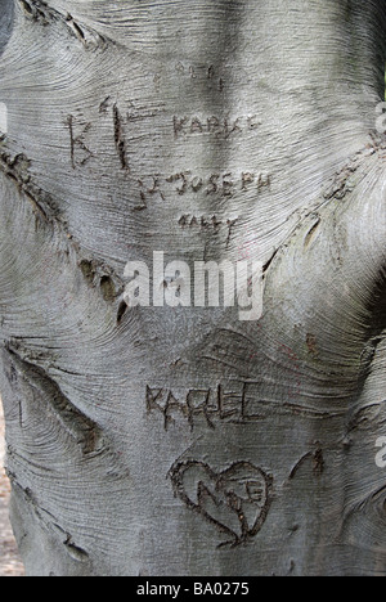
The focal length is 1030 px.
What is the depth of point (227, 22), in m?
1.302
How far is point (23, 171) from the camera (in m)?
1.367
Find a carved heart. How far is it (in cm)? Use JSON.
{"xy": [225, 497], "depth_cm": 135.8}
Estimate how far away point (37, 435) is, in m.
1.427
